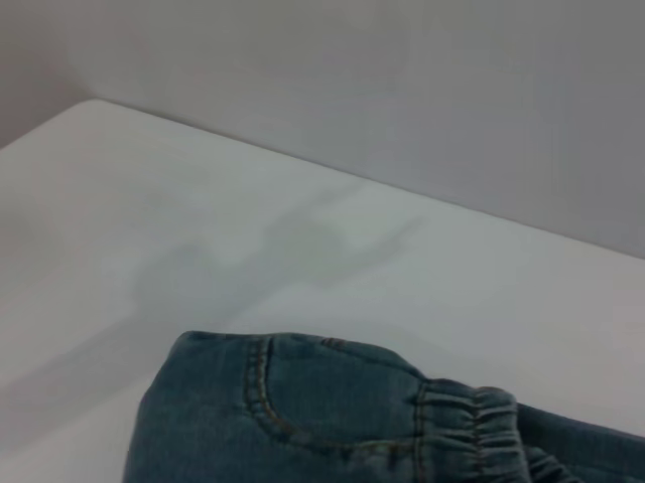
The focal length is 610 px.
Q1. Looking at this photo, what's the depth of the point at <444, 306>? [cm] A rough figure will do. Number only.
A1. 35

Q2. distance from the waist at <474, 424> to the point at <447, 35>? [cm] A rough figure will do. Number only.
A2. 20

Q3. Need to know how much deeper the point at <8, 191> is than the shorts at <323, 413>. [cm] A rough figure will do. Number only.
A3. 30

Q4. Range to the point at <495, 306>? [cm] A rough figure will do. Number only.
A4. 35

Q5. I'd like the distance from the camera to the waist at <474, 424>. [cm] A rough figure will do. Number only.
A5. 27

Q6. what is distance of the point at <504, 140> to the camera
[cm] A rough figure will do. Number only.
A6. 35

